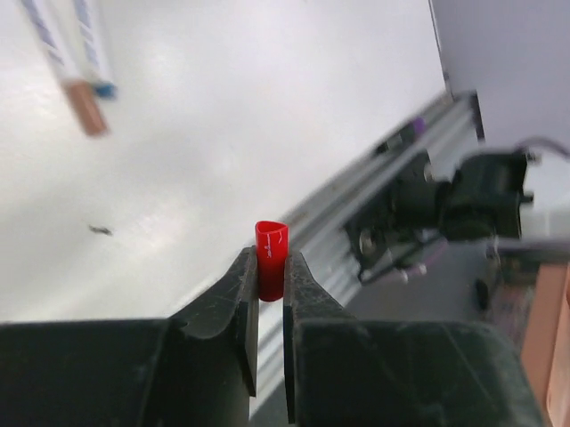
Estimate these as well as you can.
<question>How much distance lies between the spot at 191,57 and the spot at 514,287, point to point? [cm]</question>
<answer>67.5</answer>
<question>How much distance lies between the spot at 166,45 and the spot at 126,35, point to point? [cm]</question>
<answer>2.6</answer>
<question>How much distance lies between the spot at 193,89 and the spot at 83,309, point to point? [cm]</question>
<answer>16.6</answer>
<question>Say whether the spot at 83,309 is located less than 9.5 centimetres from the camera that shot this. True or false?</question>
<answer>false</answer>
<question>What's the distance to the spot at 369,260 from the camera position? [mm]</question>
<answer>401</answer>
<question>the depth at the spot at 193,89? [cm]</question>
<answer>25.4</answer>
